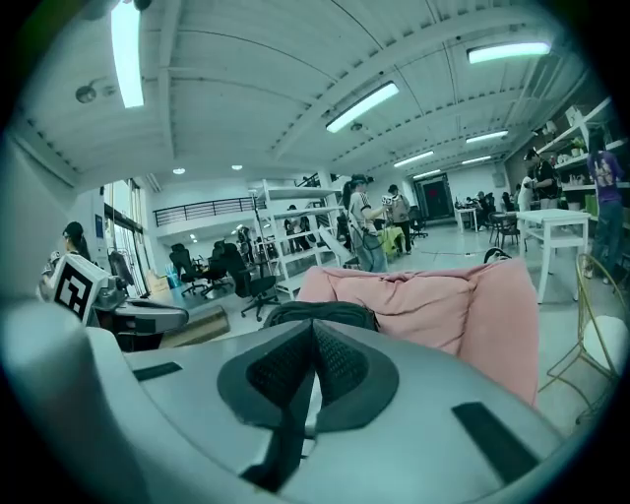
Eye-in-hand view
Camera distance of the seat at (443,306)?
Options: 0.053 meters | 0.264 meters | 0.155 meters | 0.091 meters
0.264 meters
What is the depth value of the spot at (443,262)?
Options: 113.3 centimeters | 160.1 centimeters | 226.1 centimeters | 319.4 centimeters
226.1 centimeters
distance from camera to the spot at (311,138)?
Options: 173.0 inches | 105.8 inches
105.8 inches
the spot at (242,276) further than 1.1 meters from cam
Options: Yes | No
Yes
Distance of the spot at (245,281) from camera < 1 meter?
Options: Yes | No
No
